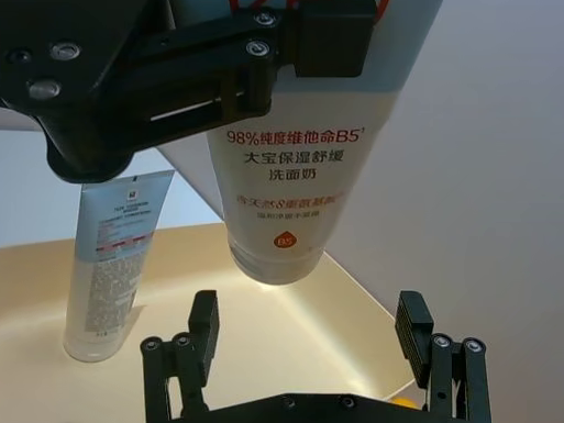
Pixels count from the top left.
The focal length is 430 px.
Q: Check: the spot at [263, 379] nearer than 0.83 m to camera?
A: yes
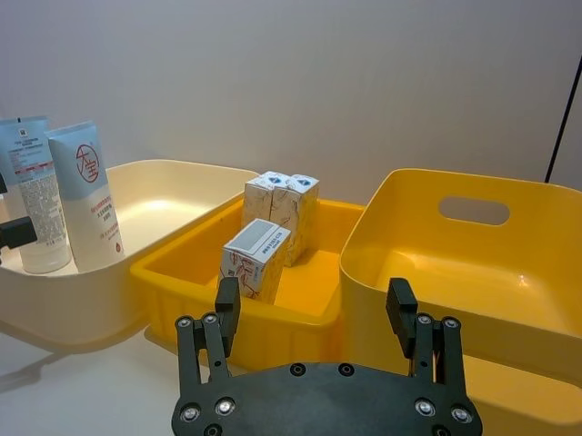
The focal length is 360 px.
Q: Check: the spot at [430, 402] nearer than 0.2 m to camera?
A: yes
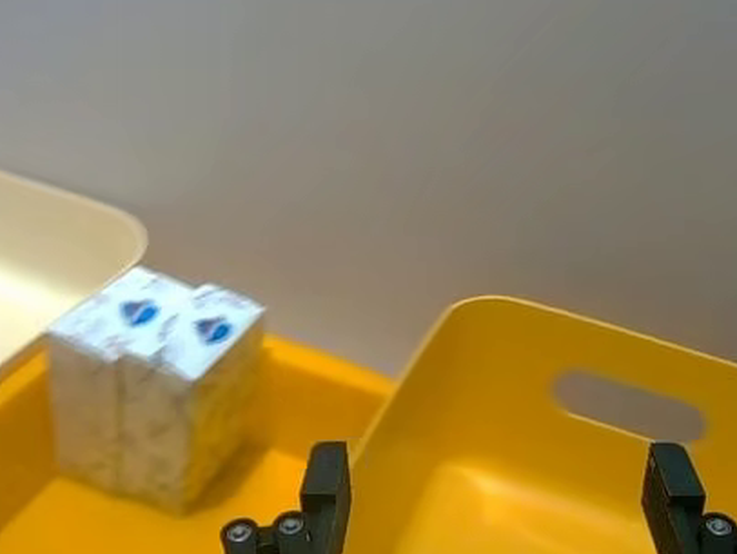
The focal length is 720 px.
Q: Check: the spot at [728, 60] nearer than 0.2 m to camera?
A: no
